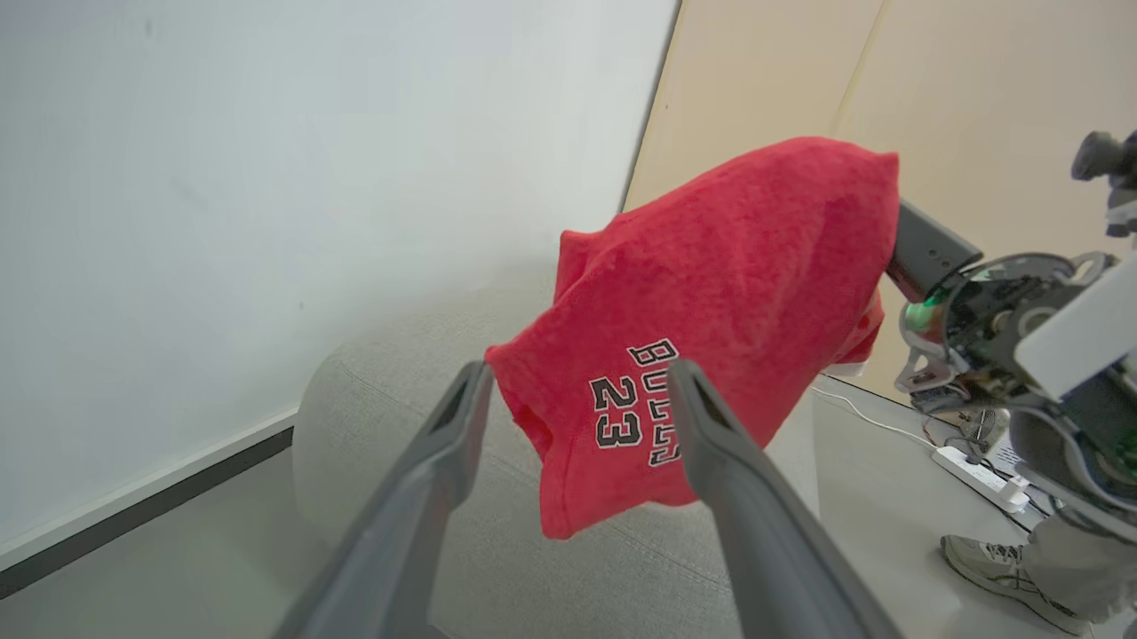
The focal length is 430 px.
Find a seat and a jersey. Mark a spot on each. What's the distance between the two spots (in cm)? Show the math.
Seat: pixel (381, 418), depth ≈ 41.7 cm
Jersey: pixel (711, 294), depth ≈ 18.5 cm
Gap in the image plane ≈ 26.2 cm
Depth gap = 41.7 - 18.5 = 23.2 cm
Distance = √(gap in the image plane² + depth gap²) = √(26.2² + 23.2²) = 35.0 cm
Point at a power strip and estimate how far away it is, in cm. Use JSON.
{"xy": [976, 469], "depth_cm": 103.6}
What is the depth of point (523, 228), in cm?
112.9
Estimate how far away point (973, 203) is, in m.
1.10
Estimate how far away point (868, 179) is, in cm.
17.1
